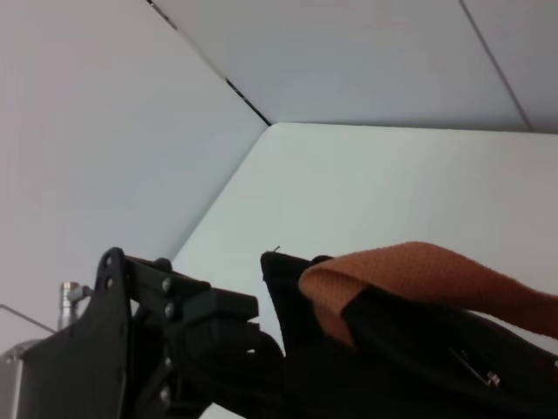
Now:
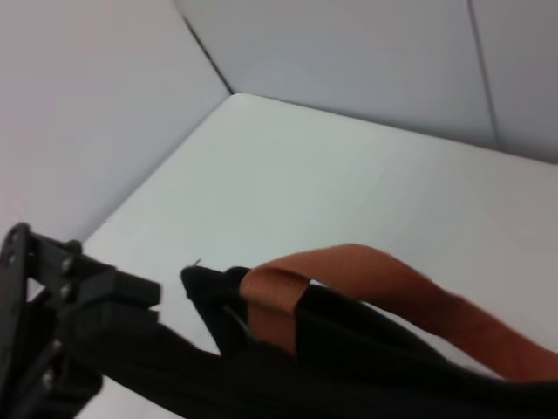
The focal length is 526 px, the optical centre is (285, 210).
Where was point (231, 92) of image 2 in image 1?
[269, 124]
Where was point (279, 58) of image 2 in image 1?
[301, 82]
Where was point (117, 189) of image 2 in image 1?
[175, 232]
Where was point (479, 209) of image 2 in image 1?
[511, 194]
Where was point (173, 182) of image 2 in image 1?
[222, 216]
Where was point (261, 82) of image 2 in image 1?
[292, 109]
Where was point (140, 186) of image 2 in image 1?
[195, 225]
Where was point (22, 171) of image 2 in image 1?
[87, 228]
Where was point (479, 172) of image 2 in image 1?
[508, 157]
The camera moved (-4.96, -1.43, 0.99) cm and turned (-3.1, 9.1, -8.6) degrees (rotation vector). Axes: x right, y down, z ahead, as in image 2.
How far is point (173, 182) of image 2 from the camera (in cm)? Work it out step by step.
Same point in image 1: (222, 216)
Lens distortion: small
Without the rotation = (222, 216) rotated by (3.1, -9.1, 8.6) degrees = (137, 171)
Shift in x = 137 - 173 = -36 px
Pixels from centre = 137 - 285 = -148 px
Depth = (focal length * move right - pixels from centre * move ahead) / shift = (526 * (-4.96) - (-148) * 0.99) / (-36) = (-2608.96 - (-146.52)) / (-36) = -2462.44 / (-36) = 68.4 cm
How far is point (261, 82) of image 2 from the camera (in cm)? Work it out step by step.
Same point in image 1: (292, 109)
Lens distortion: small
Without the rotation = (292, 109) rotated by (3.1, -9.1, 8.6) degrees = (225, 74)
Shift in x = 225 - 261 = -36 px
Pixels from centre = 225 - 285 = -60 px
Depth = (focal length * move right - pixels from centre * move ahead) / shift = (526 * (-4.96) - (-60) * 0.99) / (-36) = (-2608.96 - (-59.4)) / (-36) = -2549.56 / (-36) = 70.8 cm
